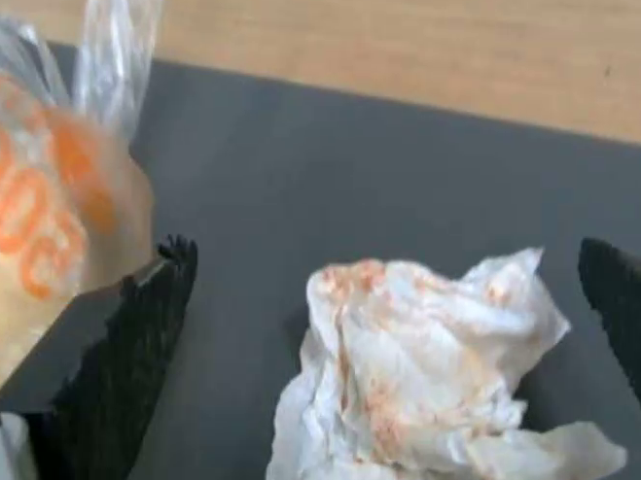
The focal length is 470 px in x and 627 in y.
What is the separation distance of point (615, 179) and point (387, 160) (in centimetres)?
9.0

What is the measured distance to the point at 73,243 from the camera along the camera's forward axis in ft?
0.415

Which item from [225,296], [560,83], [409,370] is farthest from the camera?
[560,83]

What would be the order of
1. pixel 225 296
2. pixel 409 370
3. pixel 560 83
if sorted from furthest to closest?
pixel 560 83, pixel 225 296, pixel 409 370

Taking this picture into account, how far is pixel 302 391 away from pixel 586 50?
0.201 metres

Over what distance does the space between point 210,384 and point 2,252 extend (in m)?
0.057

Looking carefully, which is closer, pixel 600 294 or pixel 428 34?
pixel 600 294

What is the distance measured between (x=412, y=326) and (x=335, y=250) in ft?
0.173

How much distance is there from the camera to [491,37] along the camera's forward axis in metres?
0.237

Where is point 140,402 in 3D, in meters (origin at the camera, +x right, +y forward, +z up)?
(-0.037, 0.099, -0.025)

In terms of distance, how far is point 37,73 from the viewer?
0.217 m

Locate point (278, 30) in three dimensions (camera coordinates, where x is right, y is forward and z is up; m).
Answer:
(-0.021, 0.248, 0.081)

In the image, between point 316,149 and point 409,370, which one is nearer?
point 409,370

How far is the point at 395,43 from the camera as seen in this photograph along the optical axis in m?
0.237

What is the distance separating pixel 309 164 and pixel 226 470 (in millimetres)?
95

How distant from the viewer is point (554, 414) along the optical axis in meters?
0.129

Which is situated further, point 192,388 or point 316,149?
point 316,149

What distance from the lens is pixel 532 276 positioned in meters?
0.134

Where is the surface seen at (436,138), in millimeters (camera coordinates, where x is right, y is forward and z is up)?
(48, 195, 32)

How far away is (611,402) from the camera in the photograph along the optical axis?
0.424 feet

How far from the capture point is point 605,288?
11.2 centimetres

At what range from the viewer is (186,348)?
5.80 inches

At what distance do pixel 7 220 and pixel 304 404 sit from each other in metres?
0.078
